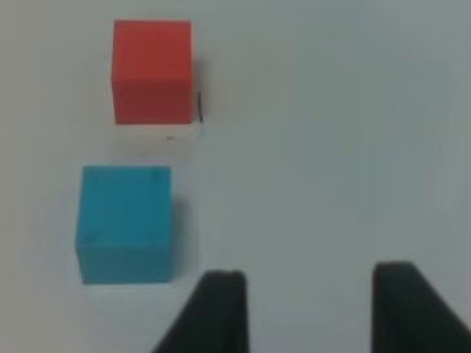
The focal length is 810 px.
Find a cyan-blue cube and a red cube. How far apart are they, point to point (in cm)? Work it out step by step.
Cyan-blue cube: at (123, 236), depth ≈ 35.4 cm
Red cube: at (153, 49), depth ≈ 41.7 cm
Gap in the image plane ≈ 8.6 cm
Depth gap = 41.7 - 35.4 = 6.3 cm
Total distance = √(gap in the image plane² + depth gap²) = √(8.6² + 6.3²) = 10.7 cm
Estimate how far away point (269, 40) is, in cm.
48.5
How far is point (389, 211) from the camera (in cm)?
41.9
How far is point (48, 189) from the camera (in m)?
0.406
